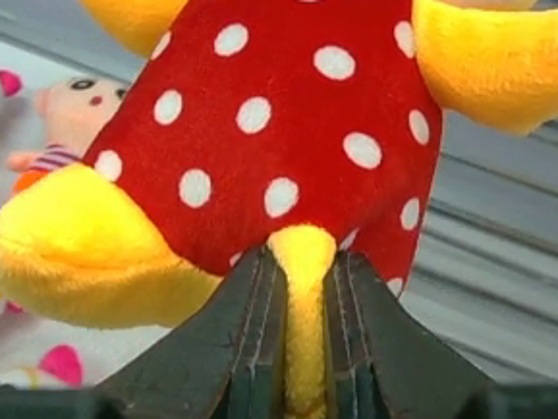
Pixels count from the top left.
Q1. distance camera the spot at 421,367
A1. 3.3 inches

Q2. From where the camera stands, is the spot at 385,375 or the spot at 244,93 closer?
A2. The spot at 385,375

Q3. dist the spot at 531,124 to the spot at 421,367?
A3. 3.4 inches

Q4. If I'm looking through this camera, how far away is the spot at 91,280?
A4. 5.8 inches

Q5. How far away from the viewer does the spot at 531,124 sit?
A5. 6.1 inches

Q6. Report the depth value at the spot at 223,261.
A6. 5.7 inches

